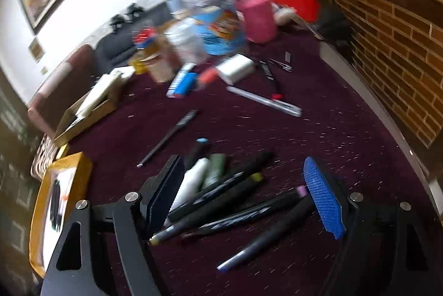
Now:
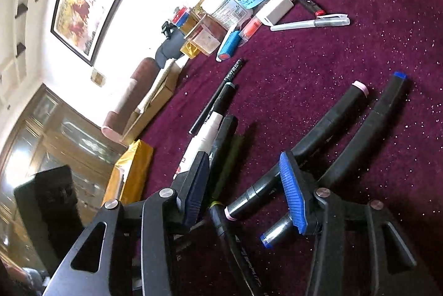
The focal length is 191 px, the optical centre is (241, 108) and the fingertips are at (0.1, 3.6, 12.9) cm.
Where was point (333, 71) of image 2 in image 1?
[277, 156]
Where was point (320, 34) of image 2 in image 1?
[271, 116]
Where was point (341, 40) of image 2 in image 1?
[288, 129]
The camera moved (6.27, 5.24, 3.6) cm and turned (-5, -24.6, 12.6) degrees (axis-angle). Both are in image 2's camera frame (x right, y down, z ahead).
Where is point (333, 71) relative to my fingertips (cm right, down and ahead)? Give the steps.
In image 1: (277, 156)
Lens distortion: too large to triangulate
Depth ≈ 15.7 cm
Right of the camera ≈ 8.4 cm
Down from the camera ≈ -3.3 cm
From the fingertips = (right, down, depth) − fingertips = (8.4, -3.3, 15.7) − (0.1, 3.6, 12.9) = (8.3, -6.9, 2.8) cm
Is that point where the fingertips would close? no
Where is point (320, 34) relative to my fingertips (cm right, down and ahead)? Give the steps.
In image 1: (271, 116)
Lens distortion: too large to triangulate
Depth ≈ 19.6 cm
Right of the camera ≈ 9.1 cm
Down from the camera ≈ -8.5 cm
From the fingertips = (right, down, depth) − fingertips = (9.1, -8.5, 19.6) − (0.1, 3.6, 12.9) = (9.0, -12.1, 6.7) cm
Is that point where the fingertips would close? no
